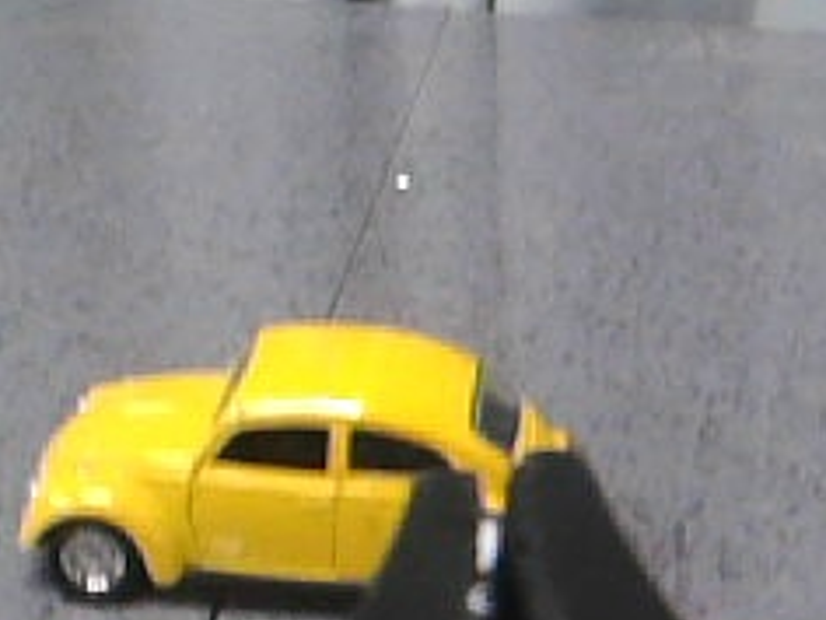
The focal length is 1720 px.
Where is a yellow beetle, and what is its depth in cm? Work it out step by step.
Position in the image: (267, 467)
Edges: (38, 471), (565, 434)
Size in the image = sqrt((565 - 38)^2 + (471 - 434)^2) = 528 px
True size ≈ 9.8 cm
Distance from the camera = focal length * true size / size in the image = 1720 * 9.8 / 528 = 31.9 cm
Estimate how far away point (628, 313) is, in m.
0.431
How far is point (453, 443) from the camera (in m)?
0.305
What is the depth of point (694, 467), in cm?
36.1
